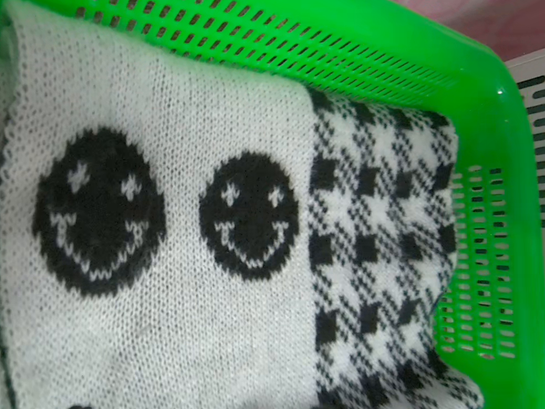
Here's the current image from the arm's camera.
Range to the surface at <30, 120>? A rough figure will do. about 11 centimetres
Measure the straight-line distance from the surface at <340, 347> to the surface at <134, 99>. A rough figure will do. about 17 centimetres
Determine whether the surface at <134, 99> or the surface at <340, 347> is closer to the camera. the surface at <134, 99>
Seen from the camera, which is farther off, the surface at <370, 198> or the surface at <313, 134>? the surface at <370, 198>
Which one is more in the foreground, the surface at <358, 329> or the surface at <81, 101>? the surface at <81, 101>
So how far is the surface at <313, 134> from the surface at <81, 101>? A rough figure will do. about 12 centimetres
